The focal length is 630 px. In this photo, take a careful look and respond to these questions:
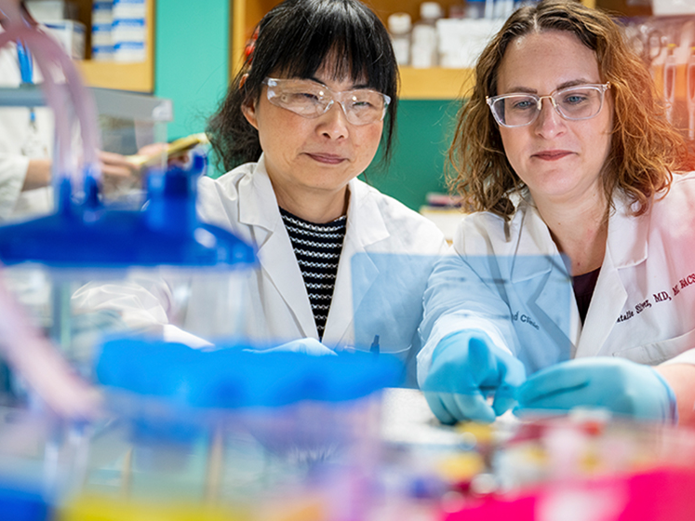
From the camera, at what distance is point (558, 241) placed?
1.17m

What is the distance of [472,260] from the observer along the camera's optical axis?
3.77 feet

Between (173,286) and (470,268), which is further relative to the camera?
(470,268)

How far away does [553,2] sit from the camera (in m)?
1.19

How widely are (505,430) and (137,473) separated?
28 centimetres

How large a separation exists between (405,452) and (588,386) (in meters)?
0.22

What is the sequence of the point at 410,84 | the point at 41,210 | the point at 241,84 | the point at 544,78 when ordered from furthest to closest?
the point at 410,84
the point at 241,84
the point at 544,78
the point at 41,210

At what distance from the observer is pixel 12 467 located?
41 centimetres

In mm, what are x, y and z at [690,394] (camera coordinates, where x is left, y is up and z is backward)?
(-301, -117, -547)

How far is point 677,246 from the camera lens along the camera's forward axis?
3.31 ft

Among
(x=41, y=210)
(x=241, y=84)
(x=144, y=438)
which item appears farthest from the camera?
(x=241, y=84)

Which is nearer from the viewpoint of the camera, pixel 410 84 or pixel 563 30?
pixel 563 30

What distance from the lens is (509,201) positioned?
132 cm

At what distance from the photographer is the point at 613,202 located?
113cm

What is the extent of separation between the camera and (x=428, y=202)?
2784mm

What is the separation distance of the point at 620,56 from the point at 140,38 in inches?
84.5

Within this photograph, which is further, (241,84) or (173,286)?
(241,84)

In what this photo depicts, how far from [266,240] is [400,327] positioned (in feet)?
1.14

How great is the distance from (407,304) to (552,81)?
0.46m

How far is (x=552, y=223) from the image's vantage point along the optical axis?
3.96ft

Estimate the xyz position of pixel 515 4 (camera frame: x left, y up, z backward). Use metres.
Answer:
(-0.69, 1.04, -2.56)

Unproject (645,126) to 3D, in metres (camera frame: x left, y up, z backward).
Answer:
(-0.56, 0.25, -1.17)

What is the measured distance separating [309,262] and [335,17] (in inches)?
18.7
